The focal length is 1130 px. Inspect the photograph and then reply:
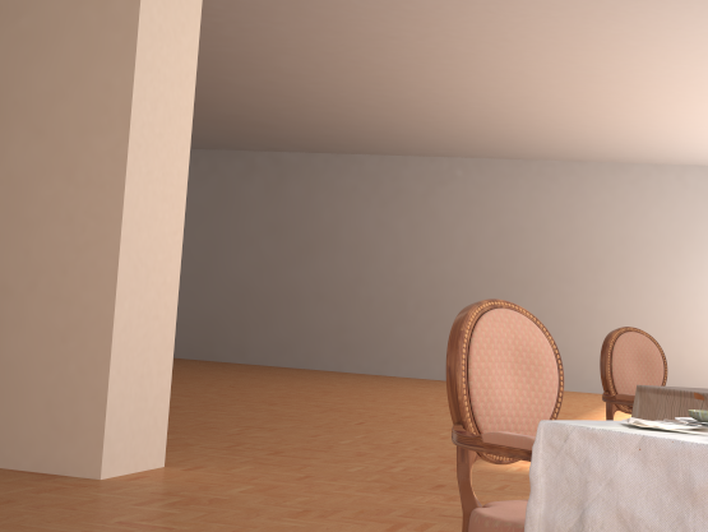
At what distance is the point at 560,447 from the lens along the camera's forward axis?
2137mm

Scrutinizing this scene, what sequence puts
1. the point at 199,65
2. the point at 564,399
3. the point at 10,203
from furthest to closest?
the point at 564,399, the point at 199,65, the point at 10,203

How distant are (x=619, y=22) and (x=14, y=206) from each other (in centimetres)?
704

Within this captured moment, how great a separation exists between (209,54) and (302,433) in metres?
6.65

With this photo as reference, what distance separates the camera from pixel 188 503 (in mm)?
5051

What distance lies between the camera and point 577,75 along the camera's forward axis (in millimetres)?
13350

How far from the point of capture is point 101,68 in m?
5.75

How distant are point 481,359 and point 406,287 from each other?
57.9 ft

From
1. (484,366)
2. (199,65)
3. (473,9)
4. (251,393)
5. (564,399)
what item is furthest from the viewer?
(564,399)

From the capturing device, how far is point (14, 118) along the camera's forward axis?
19.3 ft

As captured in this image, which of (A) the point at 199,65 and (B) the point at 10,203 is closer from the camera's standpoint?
(B) the point at 10,203

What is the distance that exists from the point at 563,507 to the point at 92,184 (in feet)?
13.4

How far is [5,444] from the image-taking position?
5.76 metres

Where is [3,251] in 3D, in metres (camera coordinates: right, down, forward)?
(-1.77, -0.07, 5.85)

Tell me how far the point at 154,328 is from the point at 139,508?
1383 millimetres

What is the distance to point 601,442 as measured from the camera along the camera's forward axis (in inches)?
81.2

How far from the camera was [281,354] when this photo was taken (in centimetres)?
2104

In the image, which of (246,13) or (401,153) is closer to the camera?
(246,13)

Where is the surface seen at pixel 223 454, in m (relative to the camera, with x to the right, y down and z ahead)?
(-0.79, 1.15, 6.93)

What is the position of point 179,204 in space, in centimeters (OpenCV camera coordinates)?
(-94, -33, 621)

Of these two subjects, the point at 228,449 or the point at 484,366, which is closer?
the point at 484,366

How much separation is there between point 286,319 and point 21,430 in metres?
15.3

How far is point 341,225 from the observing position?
20844 millimetres
